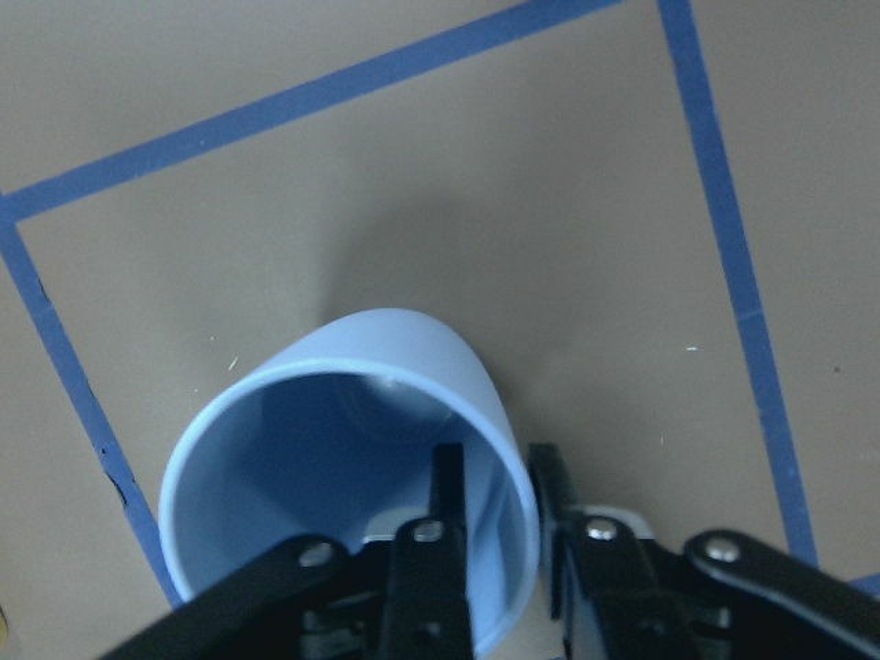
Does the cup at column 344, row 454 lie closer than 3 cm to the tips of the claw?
Nope
